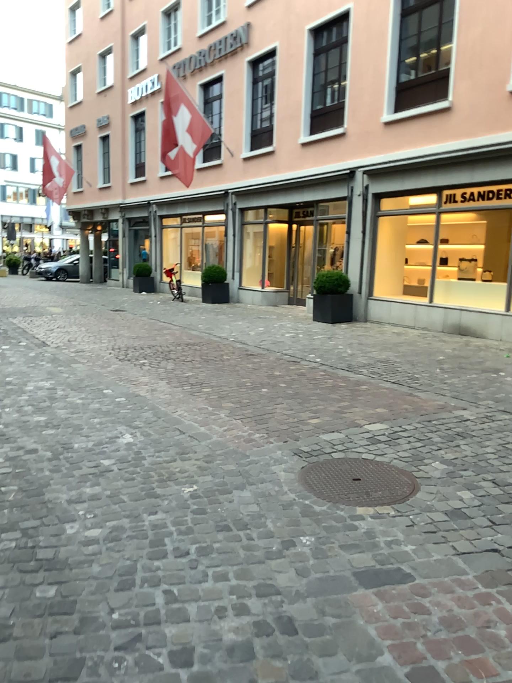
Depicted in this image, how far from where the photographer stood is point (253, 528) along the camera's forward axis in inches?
111

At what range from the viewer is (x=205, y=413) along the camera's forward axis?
482 centimetres

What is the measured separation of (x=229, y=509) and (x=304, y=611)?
919 millimetres

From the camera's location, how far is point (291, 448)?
402 centimetres

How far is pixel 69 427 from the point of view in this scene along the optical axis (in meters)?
4.30

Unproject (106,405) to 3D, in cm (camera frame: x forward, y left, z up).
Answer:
(493, 129, -62)

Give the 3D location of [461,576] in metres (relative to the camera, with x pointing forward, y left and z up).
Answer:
(2.42, -0.88, -1.04)

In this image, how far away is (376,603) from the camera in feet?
7.29

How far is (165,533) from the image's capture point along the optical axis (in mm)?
2723

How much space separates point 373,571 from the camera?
8.07 ft

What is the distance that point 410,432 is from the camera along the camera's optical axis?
4.35 metres

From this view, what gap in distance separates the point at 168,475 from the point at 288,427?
1314 mm

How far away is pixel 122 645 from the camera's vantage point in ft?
6.35

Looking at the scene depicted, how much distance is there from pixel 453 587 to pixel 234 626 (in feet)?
3.08

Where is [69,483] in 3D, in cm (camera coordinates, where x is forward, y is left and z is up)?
(327, 107, -86)

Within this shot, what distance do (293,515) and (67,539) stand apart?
114 cm

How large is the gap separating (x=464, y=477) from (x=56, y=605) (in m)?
2.44
